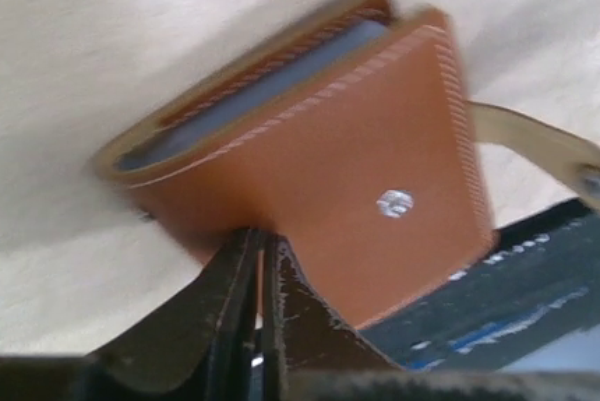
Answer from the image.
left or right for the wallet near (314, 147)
Right.

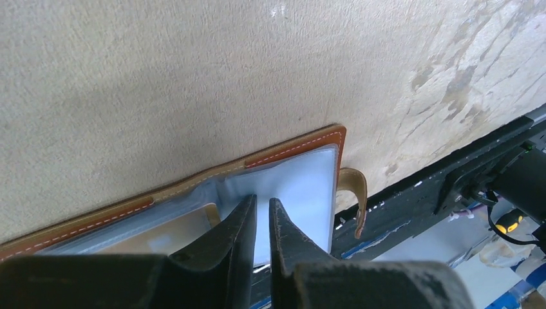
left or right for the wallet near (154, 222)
Left.

